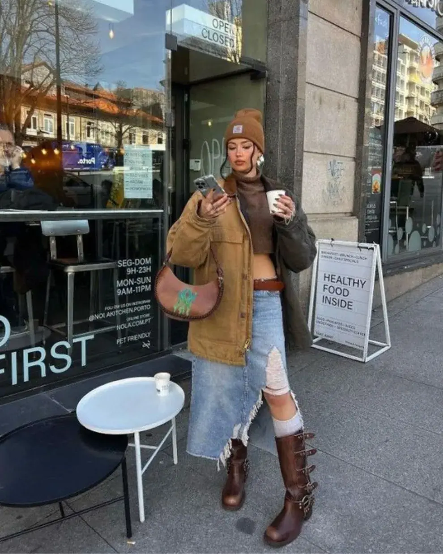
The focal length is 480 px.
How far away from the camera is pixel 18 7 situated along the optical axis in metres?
4.91

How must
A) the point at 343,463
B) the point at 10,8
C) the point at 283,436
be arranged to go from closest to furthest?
the point at 283,436, the point at 343,463, the point at 10,8

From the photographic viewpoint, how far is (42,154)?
5.03 meters

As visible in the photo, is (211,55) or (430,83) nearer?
(211,55)

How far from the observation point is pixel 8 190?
12.0ft

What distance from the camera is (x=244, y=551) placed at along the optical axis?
2.14 metres

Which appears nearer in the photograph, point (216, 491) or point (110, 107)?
point (216, 491)

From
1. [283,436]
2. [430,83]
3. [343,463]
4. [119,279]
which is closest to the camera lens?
[283,436]

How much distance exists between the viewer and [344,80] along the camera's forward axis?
17.0ft

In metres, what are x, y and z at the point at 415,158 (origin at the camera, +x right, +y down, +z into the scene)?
(3.02, -1.84, 7.44)

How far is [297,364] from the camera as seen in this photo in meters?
4.45

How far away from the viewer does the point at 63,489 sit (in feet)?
6.15

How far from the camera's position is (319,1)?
4723 millimetres

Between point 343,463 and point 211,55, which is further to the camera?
point 211,55

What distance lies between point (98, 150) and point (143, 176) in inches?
32.5

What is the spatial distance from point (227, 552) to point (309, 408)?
1580 millimetres

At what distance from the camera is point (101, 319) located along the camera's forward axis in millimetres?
4000

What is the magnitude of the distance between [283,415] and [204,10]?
12.5 feet

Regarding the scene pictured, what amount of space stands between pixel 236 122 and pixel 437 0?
6.01m

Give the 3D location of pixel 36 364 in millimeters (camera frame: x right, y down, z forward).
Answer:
(-1353, 637, 3504)

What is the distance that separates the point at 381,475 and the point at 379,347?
7.67 ft

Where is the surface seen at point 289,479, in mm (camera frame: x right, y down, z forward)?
(320, 954, 2258)

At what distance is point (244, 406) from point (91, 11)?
447cm
